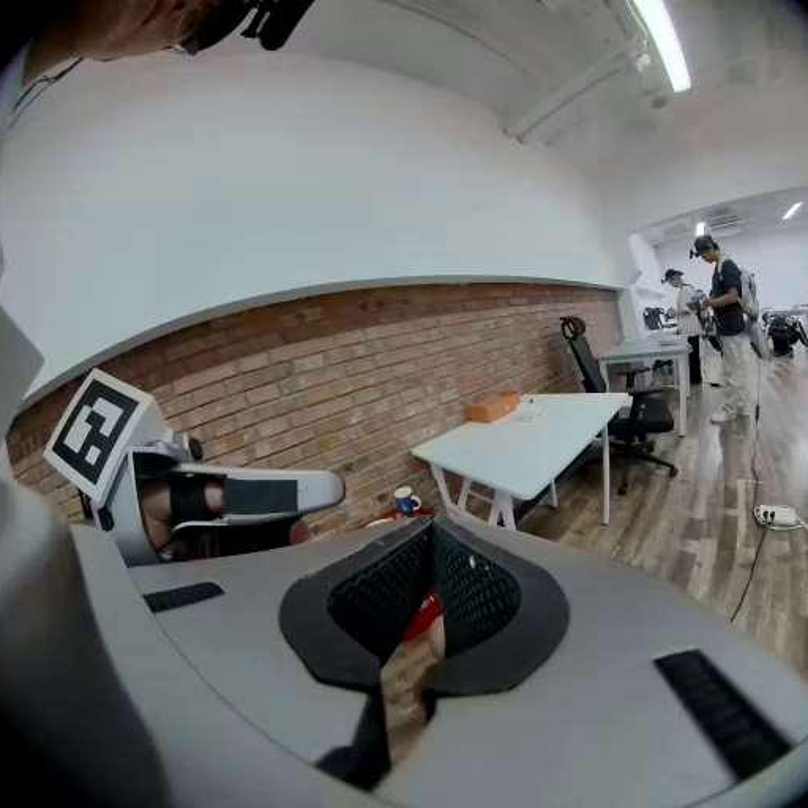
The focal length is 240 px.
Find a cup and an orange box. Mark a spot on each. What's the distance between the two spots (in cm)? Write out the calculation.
Cup: pixel (409, 504), depth ≈ 89.1 cm
Orange box: pixel (486, 411), depth ≈ 105.3 cm
Difference across the image ≈ 49.2 cm
Depth difference = 105.3 - 89.1 = 16.2 cm
Straight-line distance = √(difference across the image² + depth difference²) = √(49.2² + 16.2²) = 51.8 cm
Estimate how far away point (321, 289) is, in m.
0.741
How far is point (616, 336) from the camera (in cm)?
239.1
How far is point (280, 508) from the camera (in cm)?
11.1
